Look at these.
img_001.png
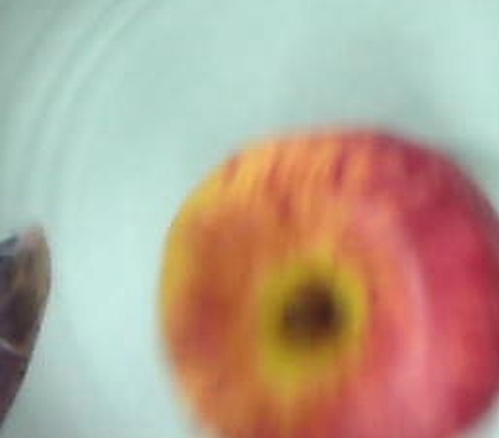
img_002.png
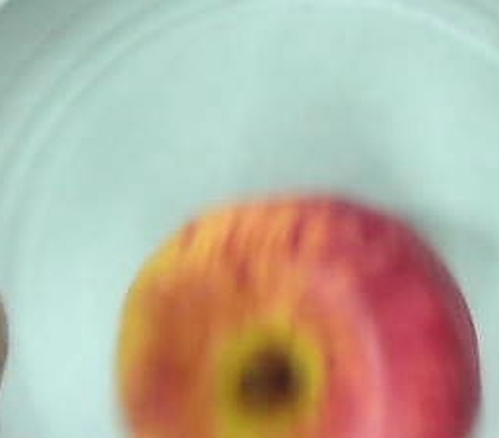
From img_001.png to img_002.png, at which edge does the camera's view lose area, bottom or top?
bottom
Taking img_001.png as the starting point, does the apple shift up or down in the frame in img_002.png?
down
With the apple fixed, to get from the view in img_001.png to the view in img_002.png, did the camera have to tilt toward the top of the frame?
yes
